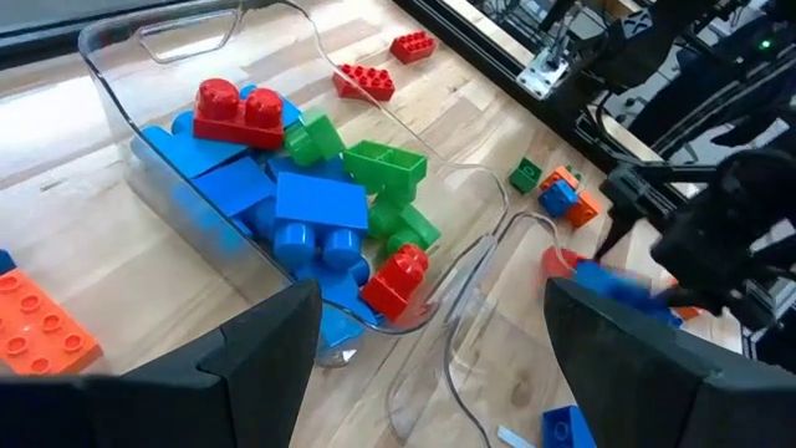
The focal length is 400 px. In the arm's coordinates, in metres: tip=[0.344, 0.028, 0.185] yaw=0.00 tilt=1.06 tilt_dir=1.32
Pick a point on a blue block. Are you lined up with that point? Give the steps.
Blue block: at (560, 198)
Spot straight below the gripper: (293, 434)
Offset right in the picture ≈ 0.266 m
Offset up in the picture ≈ 0.266 m
Picture right, in the arm's axes = (cos(yaw), sin(yaw)) = (cos(0.00), sin(0.00)) = (1.000, 0.000)
Picture up, in the arm's axes = (-sin(yaw), cos(yaw)) = (0.000, 1.000)
Move = offset right * picture right + offset up * picture up = 0.266 * (1.000, 0.000) + 0.266 * (0.000, 1.000) = (0.266, 0.266) m
New position = tip + move = (0.344, 0.028) + (0.266, 0.266) = (0.610, 0.294) m
Length of the move = sqrt(0.266^2 + 0.266^2) = 0.376 m
Lined up (within 0.02 m)? 0.376 >= 0.02, so no
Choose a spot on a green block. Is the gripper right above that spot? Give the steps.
Green block: at (524, 179)
Spot straight below the gripper: (293, 434)
Offset right in the picture ≈ 0.224 m
Offset up in the picture ≈ 0.286 m
Picture right, in the arm's axes = (cos(yaw), sin(yaw)) = (cos(0.00), sin(0.00)) = (1.000, 0.000)
Picture up, in the arm's axes = (-sin(yaw), cos(yaw)) = (0.000, 1.000)
Move = offset right * picture right + offset up * picture up = 0.224 * (1.000, 0.000) + 0.286 * (0.000, 1.000) = (0.224, 0.286) m
New position = tip + move = (0.344, 0.028) + (0.224, 0.286) = (0.568, 0.314) m
Length of the move = sqrt(0.224^2 + 0.286^2) = 0.363 m
Lined up (within 0.02 m)? 0.363 >= 0.02, so no
